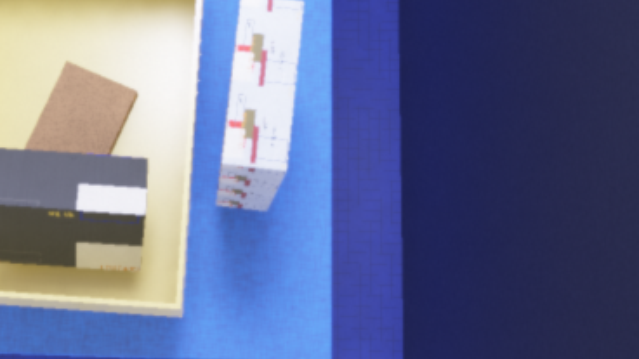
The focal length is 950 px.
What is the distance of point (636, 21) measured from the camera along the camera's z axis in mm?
942

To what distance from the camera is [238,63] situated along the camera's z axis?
2.740 ft

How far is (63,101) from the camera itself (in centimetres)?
101.2

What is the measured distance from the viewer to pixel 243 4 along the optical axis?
84.6 centimetres

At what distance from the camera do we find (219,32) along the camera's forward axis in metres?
1.075

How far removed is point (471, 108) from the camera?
1467mm

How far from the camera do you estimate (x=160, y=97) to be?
3.439 feet
